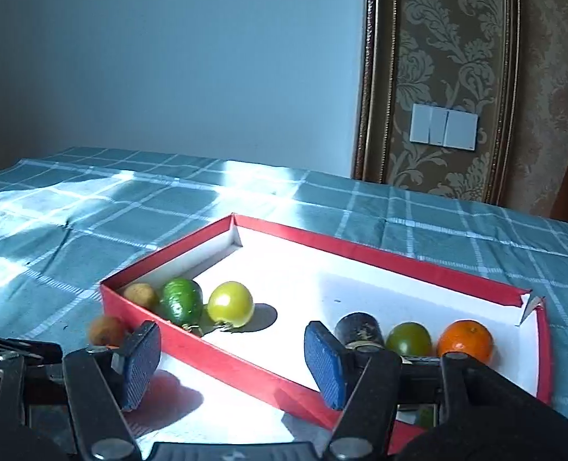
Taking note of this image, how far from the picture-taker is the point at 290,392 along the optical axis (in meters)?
0.214

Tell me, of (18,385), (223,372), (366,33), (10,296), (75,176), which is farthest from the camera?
(366,33)

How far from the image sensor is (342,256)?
0.386 meters

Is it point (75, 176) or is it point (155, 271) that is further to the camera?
point (75, 176)

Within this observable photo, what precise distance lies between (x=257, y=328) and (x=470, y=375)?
0.236 meters

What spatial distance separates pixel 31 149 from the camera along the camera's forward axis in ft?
3.208

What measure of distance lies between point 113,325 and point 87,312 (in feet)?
0.194

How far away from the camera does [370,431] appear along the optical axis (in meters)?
0.062

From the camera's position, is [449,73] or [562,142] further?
[562,142]

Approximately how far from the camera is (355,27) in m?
0.849

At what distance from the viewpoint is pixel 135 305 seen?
0.258 m

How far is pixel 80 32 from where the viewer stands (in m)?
0.867

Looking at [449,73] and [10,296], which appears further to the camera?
[449,73]

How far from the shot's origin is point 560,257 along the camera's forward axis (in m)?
0.486

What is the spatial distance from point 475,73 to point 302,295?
0.790 metres

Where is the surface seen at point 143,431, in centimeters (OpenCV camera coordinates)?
(-7.7, 11.6, 20.2)

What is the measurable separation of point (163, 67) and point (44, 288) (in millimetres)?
750

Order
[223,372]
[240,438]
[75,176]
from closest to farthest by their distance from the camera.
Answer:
[240,438], [223,372], [75,176]

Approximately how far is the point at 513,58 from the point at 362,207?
2.122ft

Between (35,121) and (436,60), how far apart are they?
3.445 ft

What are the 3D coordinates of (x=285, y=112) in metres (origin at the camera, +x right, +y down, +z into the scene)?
(0.008, -0.280, 0.940)

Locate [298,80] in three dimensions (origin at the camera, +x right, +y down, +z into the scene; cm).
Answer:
(4.0, -34.9, 90.9)

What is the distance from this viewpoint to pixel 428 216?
58.1 centimetres
